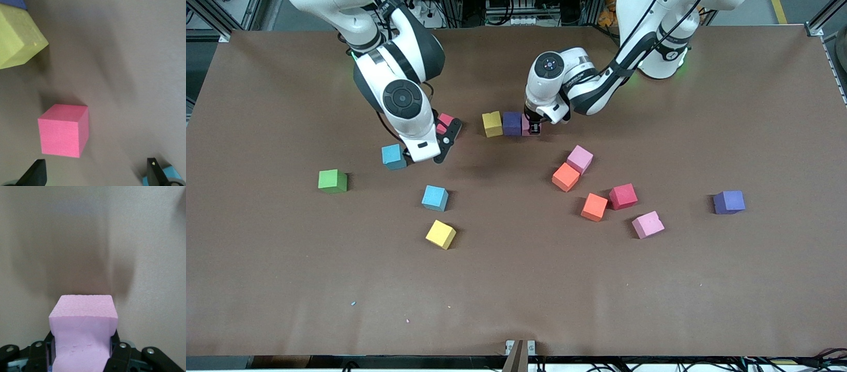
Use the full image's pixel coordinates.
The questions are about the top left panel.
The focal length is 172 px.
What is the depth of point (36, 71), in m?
0.28
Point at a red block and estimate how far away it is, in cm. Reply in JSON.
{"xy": [63, 130], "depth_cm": 24.1}
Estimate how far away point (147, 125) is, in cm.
28.1
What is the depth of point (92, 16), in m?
0.24
